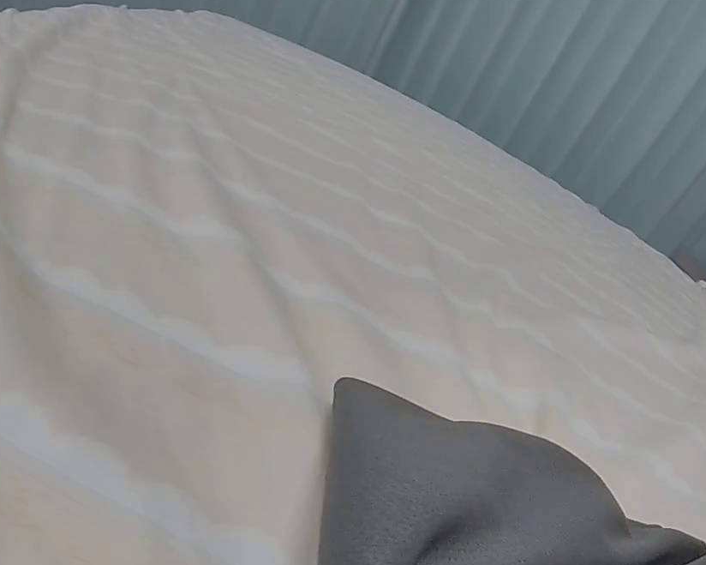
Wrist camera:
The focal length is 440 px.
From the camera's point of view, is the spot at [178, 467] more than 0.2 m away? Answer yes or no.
No

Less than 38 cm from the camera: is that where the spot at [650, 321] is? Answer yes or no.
No

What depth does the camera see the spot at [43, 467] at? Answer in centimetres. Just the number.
11.0

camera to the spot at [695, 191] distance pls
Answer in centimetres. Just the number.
139.4

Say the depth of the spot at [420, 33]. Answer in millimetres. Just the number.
1376

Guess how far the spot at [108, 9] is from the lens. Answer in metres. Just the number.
0.726

